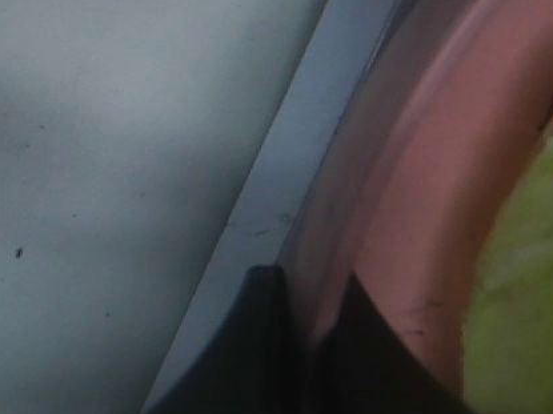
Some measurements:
d(pixel (272, 274), the pink plate at pixel (401, 220)) = 3 centimetres
d(pixel (143, 225), pixel (481, 348)) = 11 centimetres
d(pixel (52, 413), pixel (91, 97)) = 10 centimetres
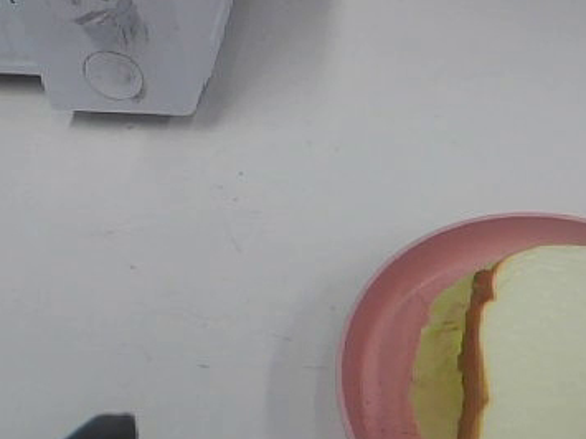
d(pixel (241, 89), pixel (63, 122)) = 12 centimetres
d(the round pink plate at pixel (378, 390), the white-bread sandwich at pixel (573, 378)) = 10 centimetres
d(pixel (162, 233), pixel (302, 391)) = 14 centimetres
